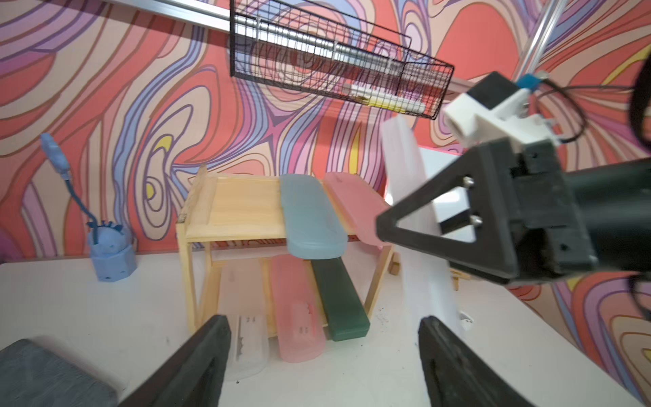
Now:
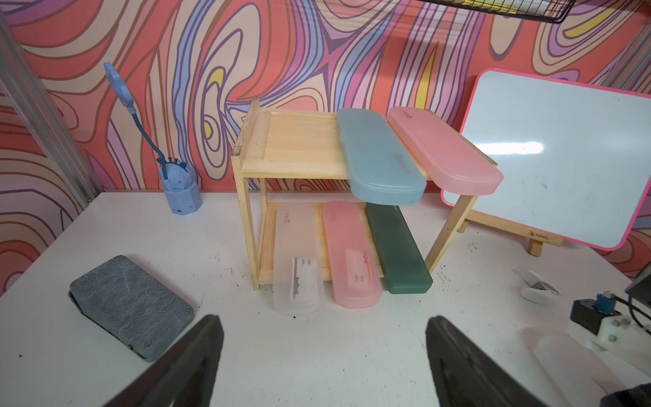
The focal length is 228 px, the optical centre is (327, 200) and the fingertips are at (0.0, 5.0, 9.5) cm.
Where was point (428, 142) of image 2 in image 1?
[353, 204]
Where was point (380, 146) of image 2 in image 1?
[314, 208]
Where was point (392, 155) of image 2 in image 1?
[322, 217]
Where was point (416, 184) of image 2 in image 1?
[341, 242]
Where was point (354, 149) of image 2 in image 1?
[291, 213]
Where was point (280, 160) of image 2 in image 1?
[224, 223]
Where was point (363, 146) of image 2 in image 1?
[300, 209]
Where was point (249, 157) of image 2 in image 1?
[193, 223]
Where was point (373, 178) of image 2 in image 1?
[306, 238]
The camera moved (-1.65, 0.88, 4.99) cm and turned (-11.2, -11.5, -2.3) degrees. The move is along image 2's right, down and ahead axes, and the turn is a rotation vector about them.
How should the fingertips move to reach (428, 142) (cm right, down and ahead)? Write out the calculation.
Match in image 1: (353, 204)
Lens distortion: small
Without the rotation = (353, 204) rotated by (11.2, 11.5, 2.3) degrees = (403, 160)
Disparity in x = 403 - 428 = -25 px
Pixels from centre = 403 - 327 = 76 px
Depth = (focal length · move right - pixels from centre · move ahead) / disparity = (228 · (-1.65) - 76 · 4.99) / (-25) = (-376.2 - 379.24) / (-25) = -755.44 / (-25) = 30.2 cm
Right of the camera ≈ 13.4 cm
Down from the camera ≈ -7.1 cm
From the fingertips = (right, down, depth) - fingertips = (13.4, -7.1, 30.2) - (0.0, 5.0, 9.5) = (13.4, -12.1, 20.7) cm
Would the fingertips close on that exact spot? no
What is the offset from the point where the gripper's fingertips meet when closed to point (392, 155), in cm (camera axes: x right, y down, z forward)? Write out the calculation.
Match in image 1: (322, 217)
Lens distortion: small
Without the rotation = (322, 217) rotated by (11.2, 11.5, 2.3) degrees = (369, 173)
Disparity in x = 369 - 392 = -23 px
Pixels from centre = 369 - 327 = 42 px
Depth = (focal length · move right - pixels from centre · move ahead) / disparity = (228 · (-1.65) - 42 · 4.99) / (-23) = (-376.2 - 209.58) / (-23) = -585.78 / (-23) = 25.5 cm
Right of the camera ≈ 7.3 cm
Down from the camera ≈ -4.7 cm
From the fingertips = (right, down, depth) - fingertips = (7.3, -4.7, 25.5) - (0.0, 5.0, 9.5) = (7.3, -9.7, 16.0) cm
Would the fingertips close on that exact spot? no
